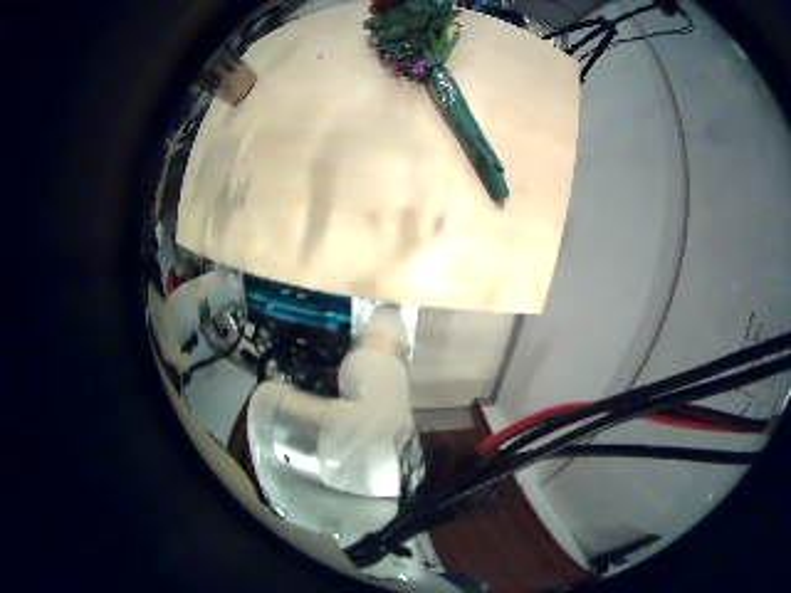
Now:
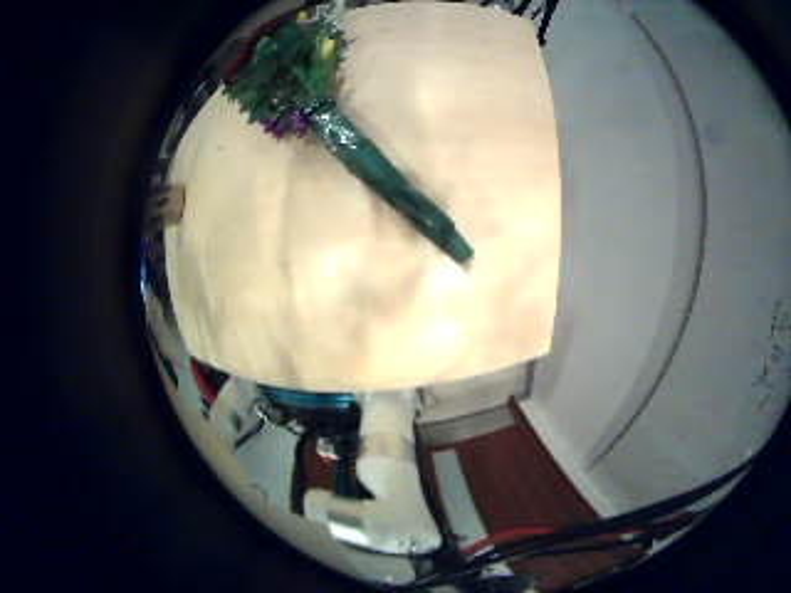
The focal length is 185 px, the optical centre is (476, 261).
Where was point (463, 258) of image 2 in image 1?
[500, 196]
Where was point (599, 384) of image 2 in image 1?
[572, 388]
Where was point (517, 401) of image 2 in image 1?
[481, 406]
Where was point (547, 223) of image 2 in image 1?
[559, 201]
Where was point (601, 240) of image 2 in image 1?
[595, 251]
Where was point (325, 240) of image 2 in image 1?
[404, 152]
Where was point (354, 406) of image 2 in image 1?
[345, 326]
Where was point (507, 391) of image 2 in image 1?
[474, 394]
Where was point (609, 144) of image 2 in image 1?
[616, 172]
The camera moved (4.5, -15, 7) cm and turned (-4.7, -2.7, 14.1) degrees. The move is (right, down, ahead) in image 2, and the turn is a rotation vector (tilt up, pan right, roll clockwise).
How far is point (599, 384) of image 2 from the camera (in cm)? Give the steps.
Same point in image 1: (572, 388)
Lens distortion: too large to triangulate
Depth by eye ≈ 63.9 cm
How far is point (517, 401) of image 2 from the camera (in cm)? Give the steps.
Same point in image 1: (481, 406)
Lens distortion: too large to triangulate
Depth by eye ≈ 131.7 cm
